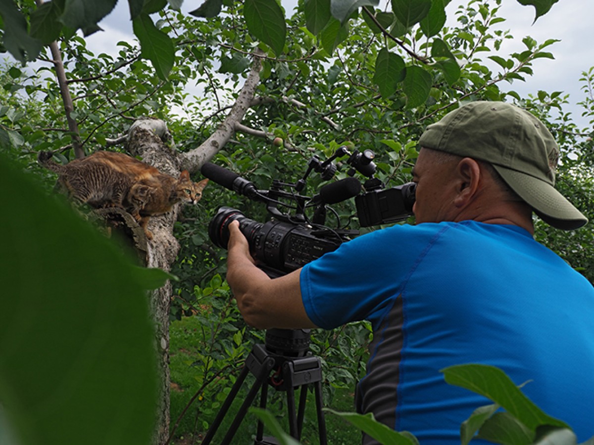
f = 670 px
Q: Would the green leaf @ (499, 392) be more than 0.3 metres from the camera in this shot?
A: Yes.
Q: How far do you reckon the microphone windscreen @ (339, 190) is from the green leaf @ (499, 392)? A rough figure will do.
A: About 0.8 metres.
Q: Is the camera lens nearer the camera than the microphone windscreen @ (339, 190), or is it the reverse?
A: The microphone windscreen.
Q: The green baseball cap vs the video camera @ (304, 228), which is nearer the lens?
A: The green baseball cap.
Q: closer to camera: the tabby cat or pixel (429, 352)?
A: Pixel (429, 352).
